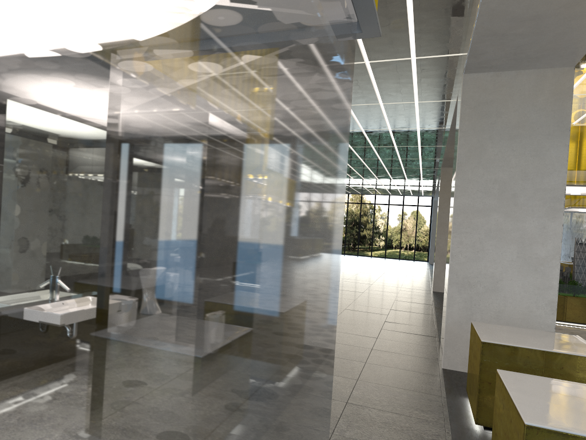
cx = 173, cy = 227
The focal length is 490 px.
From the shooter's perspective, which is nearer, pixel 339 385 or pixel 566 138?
pixel 339 385

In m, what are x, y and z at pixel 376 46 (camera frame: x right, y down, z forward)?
(3.84, -3.41, 9.22)

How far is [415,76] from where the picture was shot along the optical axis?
36.0 feet

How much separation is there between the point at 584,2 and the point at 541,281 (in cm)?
450

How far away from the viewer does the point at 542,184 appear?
829 cm

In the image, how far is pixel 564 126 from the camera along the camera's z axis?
8168mm

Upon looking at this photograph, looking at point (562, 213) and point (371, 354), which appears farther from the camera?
point (371, 354)

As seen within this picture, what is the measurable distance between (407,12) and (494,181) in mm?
3360

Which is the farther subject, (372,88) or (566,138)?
(372,88)

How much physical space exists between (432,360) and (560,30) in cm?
596

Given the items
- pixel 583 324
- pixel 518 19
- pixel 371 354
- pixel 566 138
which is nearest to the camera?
pixel 518 19

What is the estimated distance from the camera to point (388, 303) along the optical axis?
16695 millimetres

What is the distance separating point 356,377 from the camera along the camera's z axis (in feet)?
26.3

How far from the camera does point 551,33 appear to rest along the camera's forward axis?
6.89 meters

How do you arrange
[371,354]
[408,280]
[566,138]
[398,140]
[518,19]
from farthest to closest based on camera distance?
[408,280] > [398,140] > [371,354] > [566,138] > [518,19]

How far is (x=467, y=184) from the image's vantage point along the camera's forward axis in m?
8.80

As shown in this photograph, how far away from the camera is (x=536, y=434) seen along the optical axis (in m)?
3.38

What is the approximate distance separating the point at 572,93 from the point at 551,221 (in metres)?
2.14

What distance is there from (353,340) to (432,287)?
12.7m

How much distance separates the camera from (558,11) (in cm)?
623

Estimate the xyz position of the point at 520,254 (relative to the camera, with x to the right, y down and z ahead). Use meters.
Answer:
(5.97, 0.47, 8.42)

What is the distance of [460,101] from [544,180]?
1931 millimetres

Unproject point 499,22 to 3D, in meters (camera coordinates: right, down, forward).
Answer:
(4.43, -2.79, 6.64)
